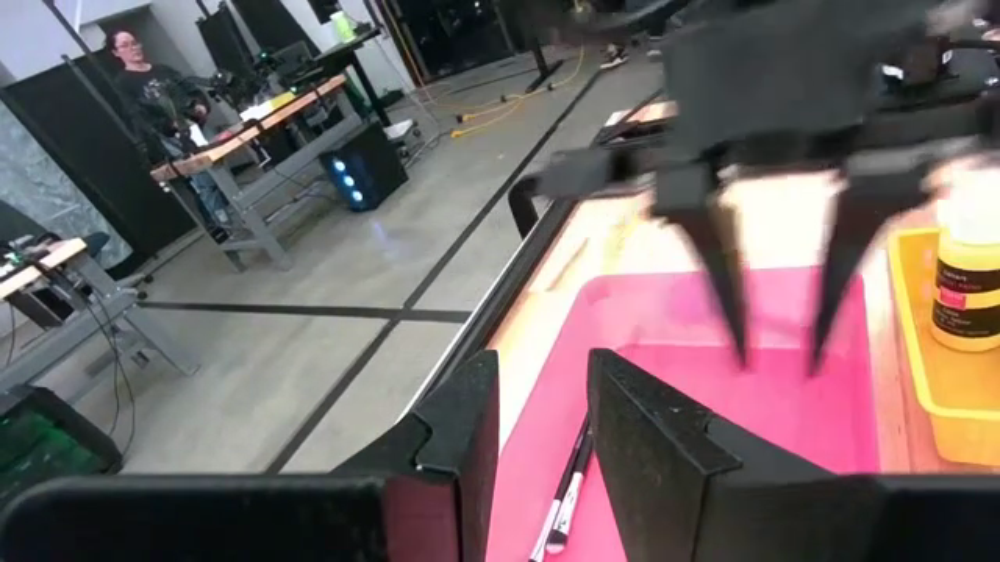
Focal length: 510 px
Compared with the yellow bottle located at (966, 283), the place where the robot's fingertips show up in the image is lower.
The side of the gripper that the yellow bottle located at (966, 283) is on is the right.
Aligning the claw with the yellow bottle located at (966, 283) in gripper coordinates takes 25 centimetres to the right and 4 centimetres down.
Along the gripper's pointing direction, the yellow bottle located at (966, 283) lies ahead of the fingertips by 17 centimetres.
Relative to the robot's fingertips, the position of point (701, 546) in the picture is lower.
